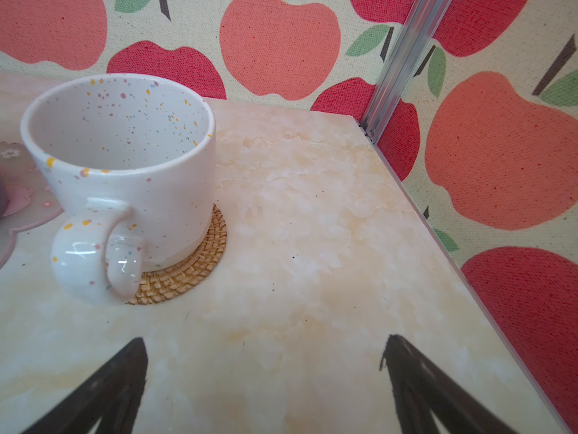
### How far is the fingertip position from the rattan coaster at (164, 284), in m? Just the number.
0.106

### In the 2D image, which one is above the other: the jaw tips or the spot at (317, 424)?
the jaw tips

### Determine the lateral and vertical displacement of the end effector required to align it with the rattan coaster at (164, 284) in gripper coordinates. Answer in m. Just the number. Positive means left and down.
[+0.072, +0.032]

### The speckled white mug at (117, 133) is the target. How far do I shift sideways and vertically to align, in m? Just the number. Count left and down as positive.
[+0.104, -0.057]

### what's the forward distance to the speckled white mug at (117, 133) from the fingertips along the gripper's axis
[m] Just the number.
0.113

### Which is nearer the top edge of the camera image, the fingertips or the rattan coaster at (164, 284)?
the rattan coaster at (164, 284)

